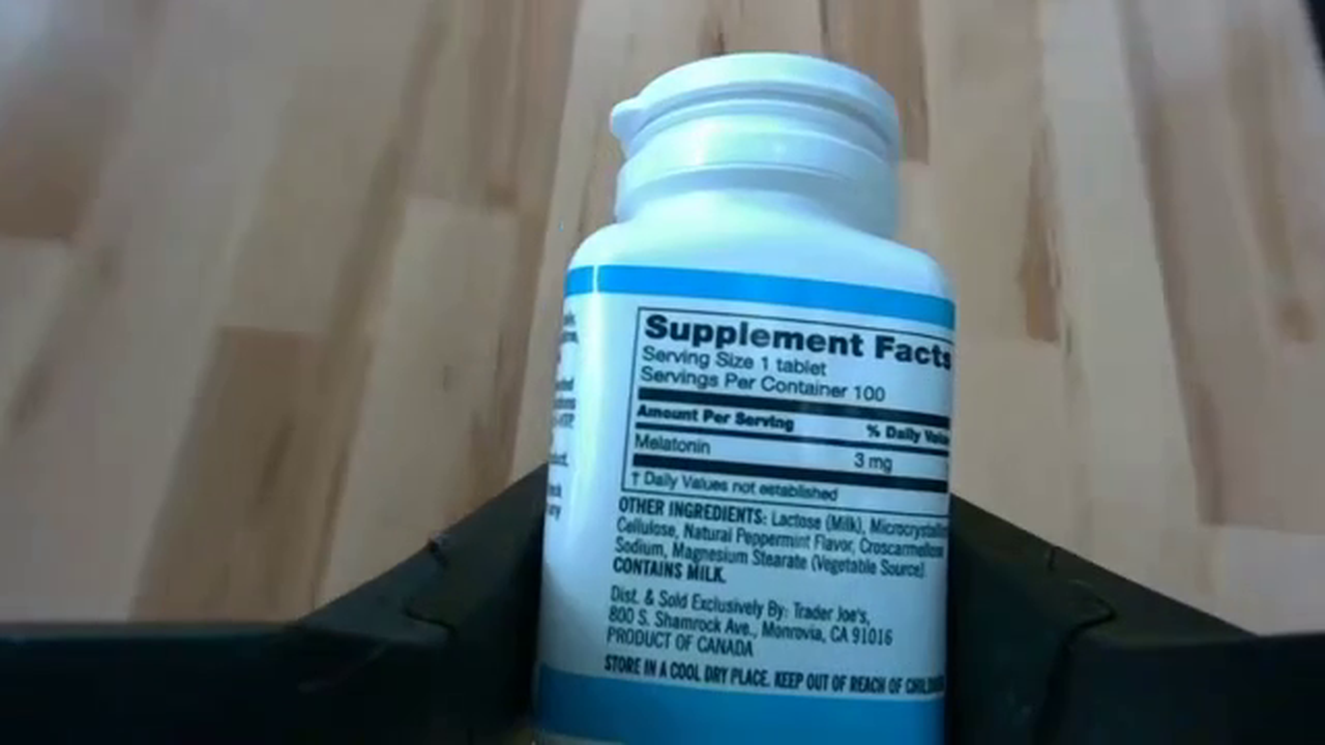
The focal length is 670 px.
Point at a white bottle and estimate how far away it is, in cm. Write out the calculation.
Position in the image: (748, 539)
Edge pixels: (557, 395), (948, 406)
Size in pixels = √((948 − 557)² + (406 − 395)²) = 391 px
True size ≈ 4.2 cm
Distance from the camera = focal length × true size ÷ size in pixels = 670 × 4.2 ÷ 391 = 7.2 cm
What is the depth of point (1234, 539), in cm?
21.1
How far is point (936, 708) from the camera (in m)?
0.071
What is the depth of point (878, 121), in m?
0.082
